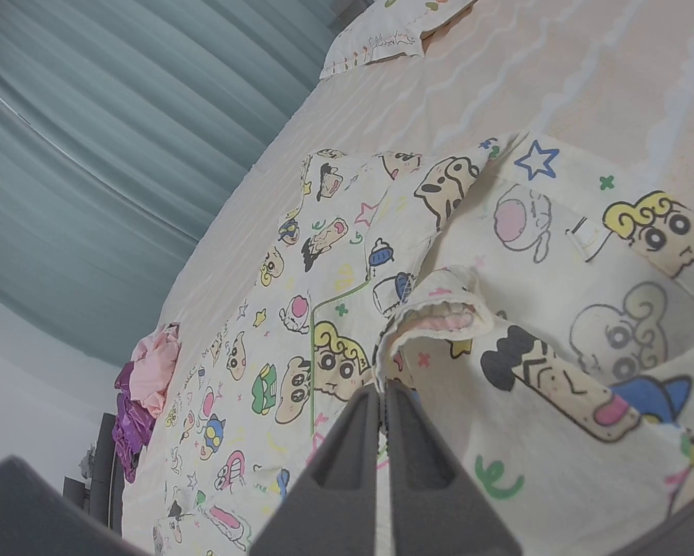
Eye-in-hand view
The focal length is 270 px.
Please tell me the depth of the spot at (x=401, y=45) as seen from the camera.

~13.6 inches

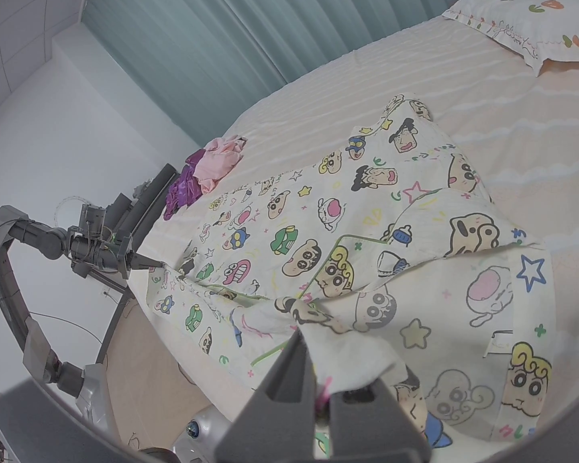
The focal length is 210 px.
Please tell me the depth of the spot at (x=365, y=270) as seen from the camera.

~7.2 inches

